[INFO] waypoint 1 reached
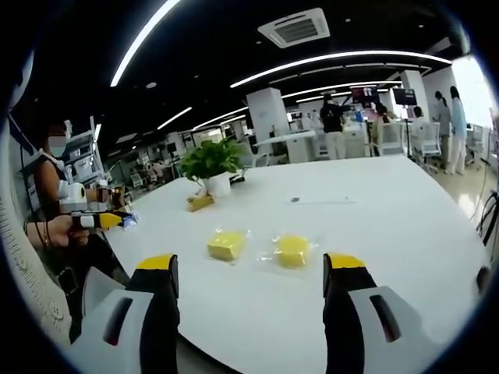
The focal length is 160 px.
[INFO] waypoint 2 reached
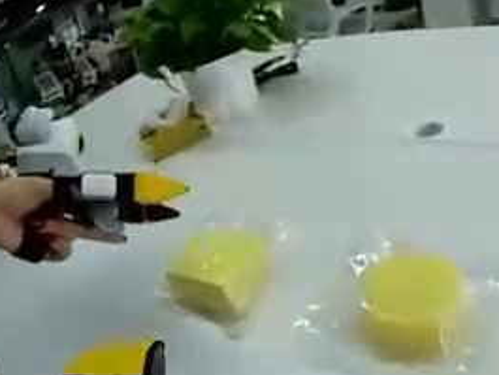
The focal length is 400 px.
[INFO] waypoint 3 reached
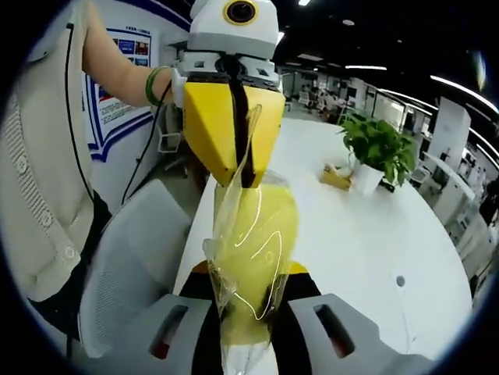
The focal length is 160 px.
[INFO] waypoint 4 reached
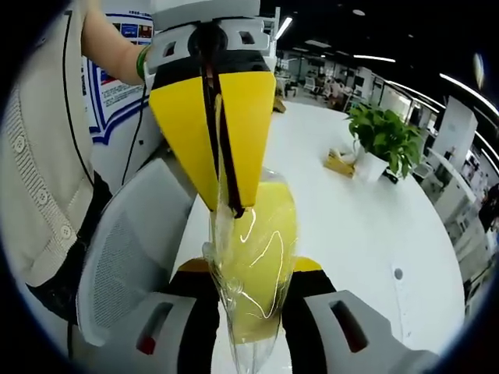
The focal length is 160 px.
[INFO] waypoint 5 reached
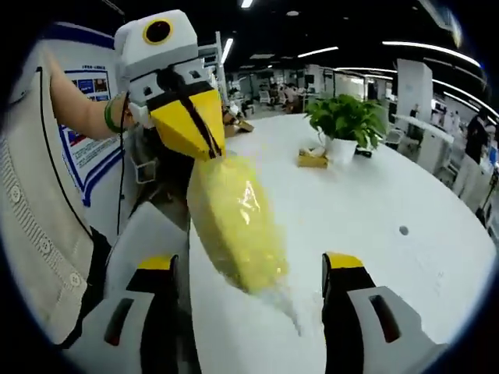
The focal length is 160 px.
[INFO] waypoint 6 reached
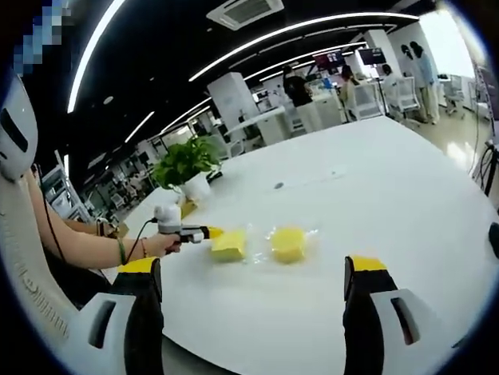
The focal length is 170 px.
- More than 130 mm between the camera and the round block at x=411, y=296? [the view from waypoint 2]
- yes
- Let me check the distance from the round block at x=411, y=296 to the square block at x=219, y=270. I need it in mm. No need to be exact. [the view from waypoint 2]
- about 176 mm
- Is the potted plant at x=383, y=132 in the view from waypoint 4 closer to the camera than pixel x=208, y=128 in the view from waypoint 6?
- yes
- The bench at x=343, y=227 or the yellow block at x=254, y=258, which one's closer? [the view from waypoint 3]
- the yellow block
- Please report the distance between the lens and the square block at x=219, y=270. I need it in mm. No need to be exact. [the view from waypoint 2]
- about 362 mm
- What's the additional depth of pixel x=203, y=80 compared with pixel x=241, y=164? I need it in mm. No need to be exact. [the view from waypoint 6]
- about 3566 mm
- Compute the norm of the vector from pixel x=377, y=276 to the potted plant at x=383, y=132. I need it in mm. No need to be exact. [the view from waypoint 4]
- about 466 mm
